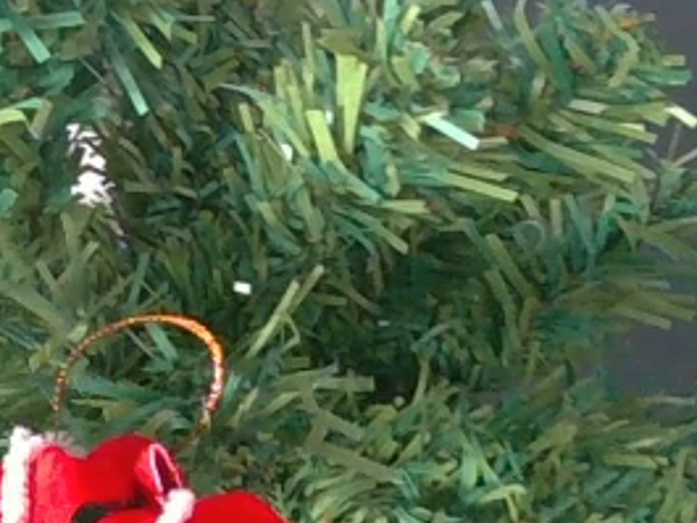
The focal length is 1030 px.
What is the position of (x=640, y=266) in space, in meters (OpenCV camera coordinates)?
(0.056, 0.001, 0.215)

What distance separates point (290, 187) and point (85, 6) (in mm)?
46

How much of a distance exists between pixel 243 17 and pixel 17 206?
0.09m

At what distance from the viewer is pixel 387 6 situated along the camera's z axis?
15.5 centimetres

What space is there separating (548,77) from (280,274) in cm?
6.6

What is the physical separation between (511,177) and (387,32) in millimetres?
79

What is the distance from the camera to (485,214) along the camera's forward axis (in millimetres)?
230

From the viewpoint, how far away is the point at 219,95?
228mm

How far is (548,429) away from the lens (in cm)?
17.0

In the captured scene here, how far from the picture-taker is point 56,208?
16.5 cm

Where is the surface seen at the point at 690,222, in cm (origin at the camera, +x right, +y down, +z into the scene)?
(6.4, -0.7, 21.3)

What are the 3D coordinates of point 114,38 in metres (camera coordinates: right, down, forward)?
(-0.036, -0.034, 0.155)

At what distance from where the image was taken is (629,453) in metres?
0.18

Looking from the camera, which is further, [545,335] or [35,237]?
[545,335]

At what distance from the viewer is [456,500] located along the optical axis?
0.553ft

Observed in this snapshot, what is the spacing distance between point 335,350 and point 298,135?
0.08m

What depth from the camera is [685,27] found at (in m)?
0.50

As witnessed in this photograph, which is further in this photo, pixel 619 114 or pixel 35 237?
pixel 619 114

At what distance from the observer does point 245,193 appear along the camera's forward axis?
184 millimetres
